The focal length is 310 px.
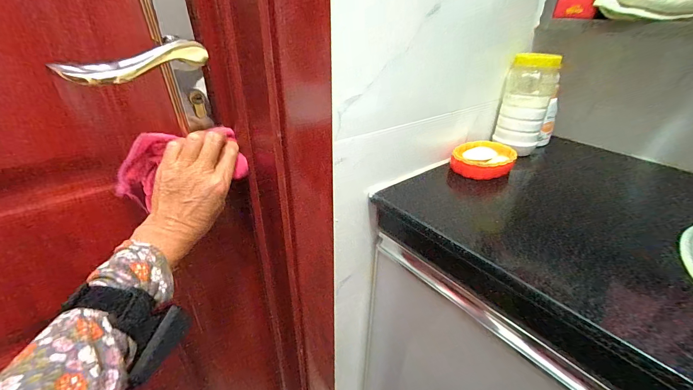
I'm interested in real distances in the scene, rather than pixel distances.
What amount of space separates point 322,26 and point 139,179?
25.3 cm

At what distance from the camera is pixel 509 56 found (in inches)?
22.87

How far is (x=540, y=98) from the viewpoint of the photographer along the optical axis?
1.807 ft

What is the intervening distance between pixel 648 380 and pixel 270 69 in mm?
427

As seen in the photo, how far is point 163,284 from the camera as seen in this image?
0.967 feet

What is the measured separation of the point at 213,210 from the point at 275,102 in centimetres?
13.7

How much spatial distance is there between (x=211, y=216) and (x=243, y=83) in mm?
155

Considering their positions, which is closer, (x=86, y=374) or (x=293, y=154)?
(x=86, y=374)

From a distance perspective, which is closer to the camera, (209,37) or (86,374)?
(86,374)

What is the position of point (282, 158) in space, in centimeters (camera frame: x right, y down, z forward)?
(-7.2, -4.1, 35.0)

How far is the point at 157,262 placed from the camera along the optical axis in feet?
0.96

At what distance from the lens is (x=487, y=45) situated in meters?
0.63

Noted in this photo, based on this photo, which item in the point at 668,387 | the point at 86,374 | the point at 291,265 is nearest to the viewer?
the point at 86,374

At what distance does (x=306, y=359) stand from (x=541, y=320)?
37.6 centimetres

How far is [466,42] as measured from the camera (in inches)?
26.69

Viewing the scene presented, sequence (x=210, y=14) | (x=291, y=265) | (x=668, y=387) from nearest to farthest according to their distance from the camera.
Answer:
1. (x=668, y=387)
2. (x=210, y=14)
3. (x=291, y=265)

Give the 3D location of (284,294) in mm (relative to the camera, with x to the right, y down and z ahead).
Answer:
(-96, 156, 485)

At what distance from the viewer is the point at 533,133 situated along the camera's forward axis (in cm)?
60.0

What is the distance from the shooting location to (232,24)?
329 millimetres

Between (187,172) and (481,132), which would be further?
(481,132)

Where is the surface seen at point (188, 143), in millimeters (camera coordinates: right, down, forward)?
(-169, -55, 331)

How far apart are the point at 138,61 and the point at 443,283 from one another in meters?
0.44

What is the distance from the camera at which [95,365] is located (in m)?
0.22
